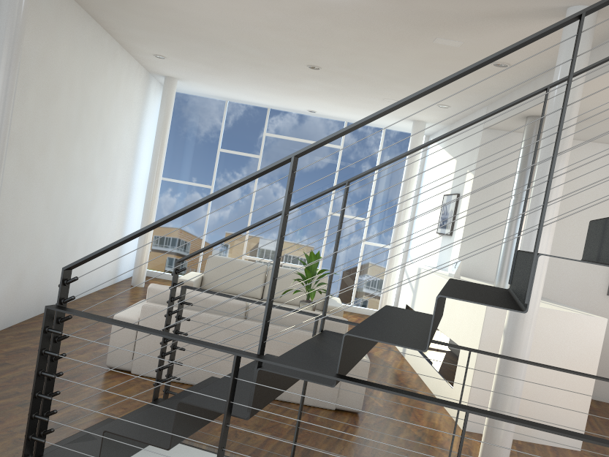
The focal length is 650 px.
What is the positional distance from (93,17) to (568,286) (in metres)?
4.60

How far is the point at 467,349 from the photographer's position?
2787mm

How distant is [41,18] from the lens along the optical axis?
13.9 feet

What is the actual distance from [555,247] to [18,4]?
4.64 metres

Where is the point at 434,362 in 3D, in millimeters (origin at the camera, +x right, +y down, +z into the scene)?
(999, 1029, 4986)

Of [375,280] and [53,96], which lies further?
[375,280]

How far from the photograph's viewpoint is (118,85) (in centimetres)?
619

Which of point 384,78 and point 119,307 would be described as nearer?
point 384,78

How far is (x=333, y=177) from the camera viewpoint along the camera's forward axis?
27.6 feet

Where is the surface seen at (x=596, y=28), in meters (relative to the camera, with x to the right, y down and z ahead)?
(1.57, -1.07, 3.57)

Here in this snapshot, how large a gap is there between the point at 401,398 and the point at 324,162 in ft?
14.5

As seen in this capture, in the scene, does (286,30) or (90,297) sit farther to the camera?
(90,297)

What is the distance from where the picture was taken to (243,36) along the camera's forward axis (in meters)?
4.96

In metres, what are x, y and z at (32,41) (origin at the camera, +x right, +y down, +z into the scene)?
(-1.76, -1.21, 4.17)

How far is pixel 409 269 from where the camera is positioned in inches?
258

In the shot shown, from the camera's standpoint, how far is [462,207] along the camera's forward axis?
618cm

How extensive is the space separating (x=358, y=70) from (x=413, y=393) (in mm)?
4022

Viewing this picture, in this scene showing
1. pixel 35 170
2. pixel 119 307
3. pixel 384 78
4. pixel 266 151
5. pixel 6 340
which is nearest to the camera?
pixel 6 340

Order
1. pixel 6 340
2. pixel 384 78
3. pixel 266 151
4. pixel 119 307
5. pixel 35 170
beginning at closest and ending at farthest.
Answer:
1. pixel 6 340
2. pixel 35 170
3. pixel 384 78
4. pixel 119 307
5. pixel 266 151

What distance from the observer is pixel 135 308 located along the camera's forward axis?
422 cm

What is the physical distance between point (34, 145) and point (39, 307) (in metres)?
1.35

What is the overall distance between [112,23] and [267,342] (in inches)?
119

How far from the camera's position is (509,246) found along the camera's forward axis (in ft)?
16.7
